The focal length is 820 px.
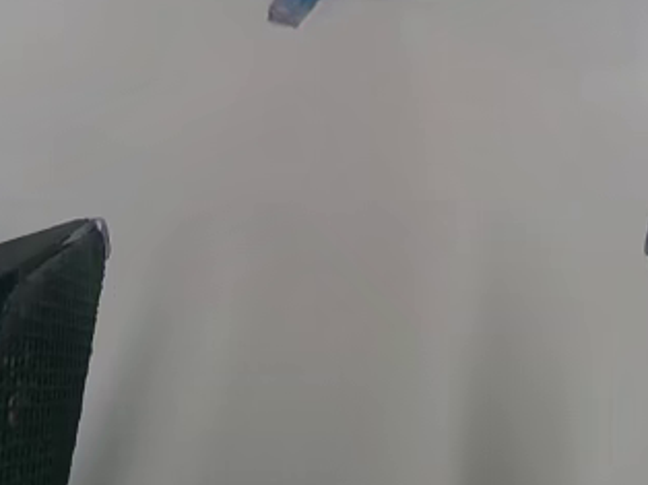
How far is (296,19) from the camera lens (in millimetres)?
280

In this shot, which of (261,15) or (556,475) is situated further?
(261,15)

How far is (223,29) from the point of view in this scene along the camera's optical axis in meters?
0.278

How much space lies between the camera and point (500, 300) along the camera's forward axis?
20.1cm

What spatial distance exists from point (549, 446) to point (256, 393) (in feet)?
0.209

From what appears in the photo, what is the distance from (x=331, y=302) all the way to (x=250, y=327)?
0.021 m

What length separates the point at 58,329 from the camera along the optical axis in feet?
0.277

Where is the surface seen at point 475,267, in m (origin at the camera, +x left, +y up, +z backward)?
(-0.038, -0.006, -0.208)

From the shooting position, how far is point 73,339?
9.0cm

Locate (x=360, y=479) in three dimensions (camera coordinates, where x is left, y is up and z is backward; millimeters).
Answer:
(-7, -48, -171)

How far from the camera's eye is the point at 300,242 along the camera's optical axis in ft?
0.699

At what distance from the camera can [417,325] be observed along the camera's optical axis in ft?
0.645

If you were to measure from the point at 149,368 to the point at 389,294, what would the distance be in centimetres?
6.0

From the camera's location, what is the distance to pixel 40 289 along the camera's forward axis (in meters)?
0.079

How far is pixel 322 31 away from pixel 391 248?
0.328 feet

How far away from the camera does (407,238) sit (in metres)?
0.215

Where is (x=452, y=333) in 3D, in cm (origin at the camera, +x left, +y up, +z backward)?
(-3.0, -2.1, -19.5)

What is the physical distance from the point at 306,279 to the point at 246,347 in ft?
0.081

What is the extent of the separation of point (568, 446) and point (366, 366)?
0.046 m
